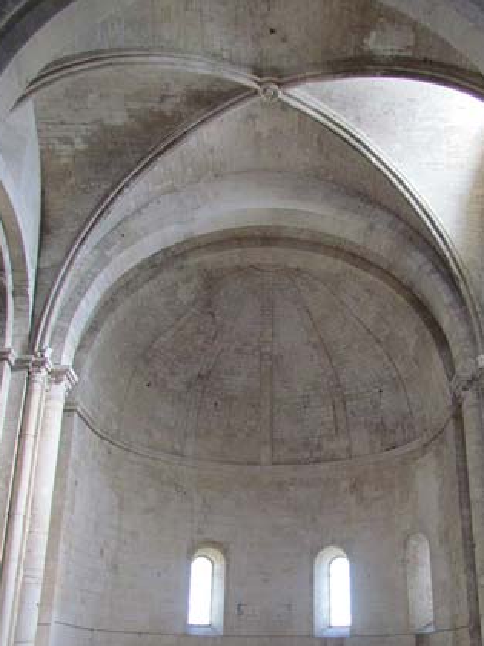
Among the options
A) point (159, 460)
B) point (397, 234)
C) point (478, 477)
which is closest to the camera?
point (478, 477)

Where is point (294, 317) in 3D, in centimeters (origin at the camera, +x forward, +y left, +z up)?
(2167, -153, 14)

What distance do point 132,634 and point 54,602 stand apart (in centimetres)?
390

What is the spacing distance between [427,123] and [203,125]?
4.67 m

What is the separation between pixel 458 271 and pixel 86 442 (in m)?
9.65

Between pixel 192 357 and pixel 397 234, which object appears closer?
pixel 397 234

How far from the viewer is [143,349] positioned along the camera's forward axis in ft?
67.5

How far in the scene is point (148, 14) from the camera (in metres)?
13.4

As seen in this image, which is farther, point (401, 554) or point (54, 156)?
point (401, 554)

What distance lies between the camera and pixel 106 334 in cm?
1885

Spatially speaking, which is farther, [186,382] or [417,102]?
[186,382]

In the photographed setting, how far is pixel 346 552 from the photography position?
20.2 metres

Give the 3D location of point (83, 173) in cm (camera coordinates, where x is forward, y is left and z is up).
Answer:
(1596, 327, 308)

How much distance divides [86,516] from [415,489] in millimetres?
8458

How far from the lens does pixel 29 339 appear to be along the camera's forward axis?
15.3 m

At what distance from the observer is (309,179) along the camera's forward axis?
58.0 ft

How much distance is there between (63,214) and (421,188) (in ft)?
25.2

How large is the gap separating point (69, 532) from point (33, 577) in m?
2.82

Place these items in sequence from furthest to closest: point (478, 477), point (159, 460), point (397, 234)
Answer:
point (159, 460) → point (397, 234) → point (478, 477)

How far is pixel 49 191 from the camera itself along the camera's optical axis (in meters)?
16.0

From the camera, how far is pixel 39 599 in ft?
46.5

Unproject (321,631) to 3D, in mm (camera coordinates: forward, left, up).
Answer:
(19652, -2186, -8473)

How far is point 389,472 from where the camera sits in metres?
20.1
